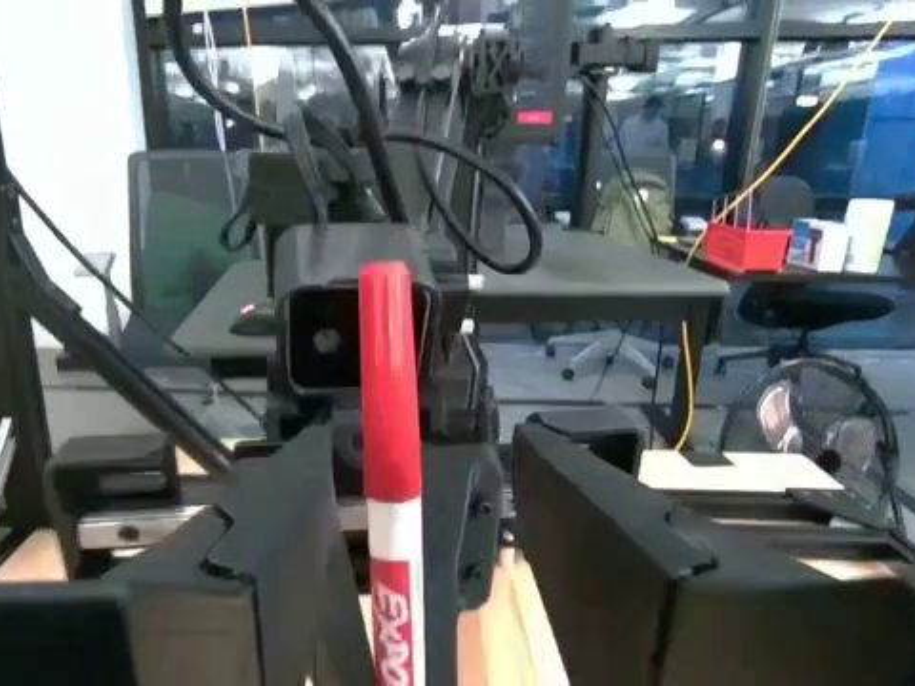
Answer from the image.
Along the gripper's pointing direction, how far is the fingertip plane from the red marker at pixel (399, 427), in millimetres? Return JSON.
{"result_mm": 12}
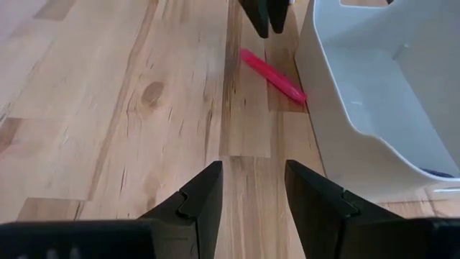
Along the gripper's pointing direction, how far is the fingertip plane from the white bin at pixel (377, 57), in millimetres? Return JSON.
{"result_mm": 192}
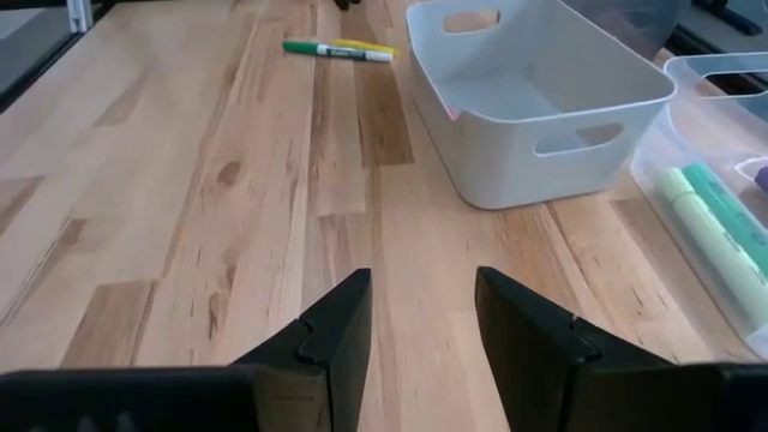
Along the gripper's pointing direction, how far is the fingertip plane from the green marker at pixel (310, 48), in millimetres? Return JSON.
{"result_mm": 405}
